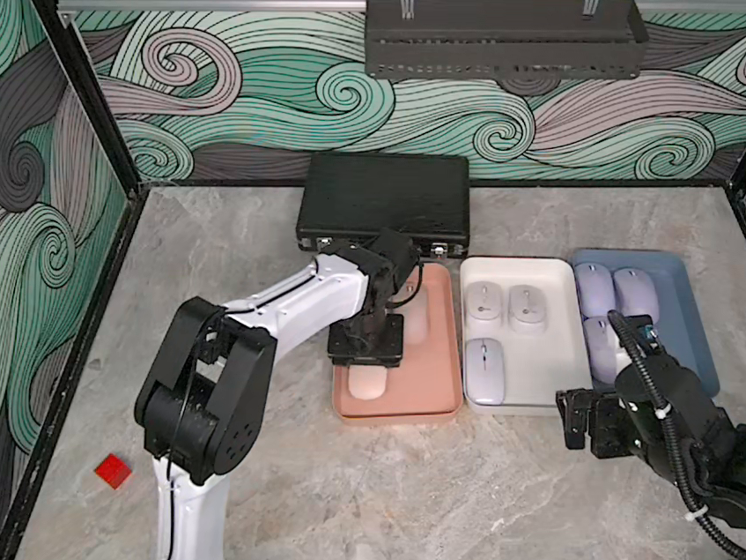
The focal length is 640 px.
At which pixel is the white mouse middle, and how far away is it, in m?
(484, 299), 1.037 m
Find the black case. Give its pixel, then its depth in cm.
(434, 194), 113.0 cm
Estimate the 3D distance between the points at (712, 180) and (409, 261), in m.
0.771
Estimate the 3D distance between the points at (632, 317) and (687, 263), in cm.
51.3
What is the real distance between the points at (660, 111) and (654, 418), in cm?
78.6
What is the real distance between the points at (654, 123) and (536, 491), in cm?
69.8
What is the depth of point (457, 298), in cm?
101.1
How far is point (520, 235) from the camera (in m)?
1.162
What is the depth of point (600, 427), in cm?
66.1
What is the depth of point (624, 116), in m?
1.183
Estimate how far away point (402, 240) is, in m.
0.812
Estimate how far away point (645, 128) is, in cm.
119.2
